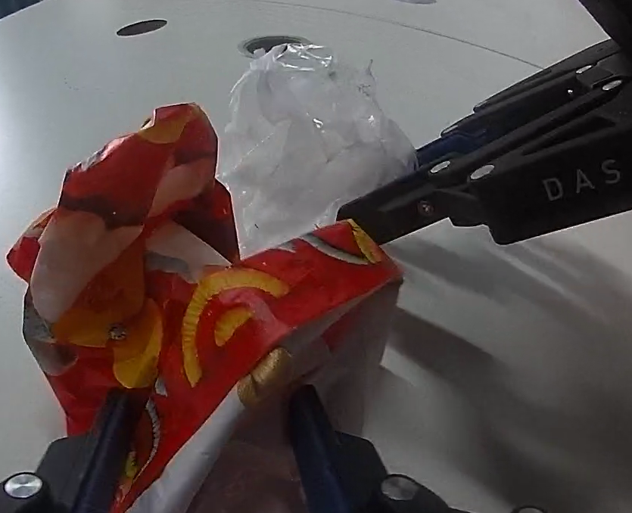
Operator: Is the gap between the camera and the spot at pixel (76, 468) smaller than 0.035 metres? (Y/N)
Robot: N
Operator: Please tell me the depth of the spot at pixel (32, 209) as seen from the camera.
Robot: 0.211 metres or so.
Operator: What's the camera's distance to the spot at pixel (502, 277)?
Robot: Maybe 0.185 metres.
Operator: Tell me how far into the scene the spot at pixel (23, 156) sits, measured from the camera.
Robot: 0.253 metres from the camera.
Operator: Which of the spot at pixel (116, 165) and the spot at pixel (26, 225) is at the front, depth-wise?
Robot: The spot at pixel (116, 165) is closer to the camera.
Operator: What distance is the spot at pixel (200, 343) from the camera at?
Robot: Around 0.093 metres.
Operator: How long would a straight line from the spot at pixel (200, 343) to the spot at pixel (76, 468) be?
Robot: approx 0.037 metres
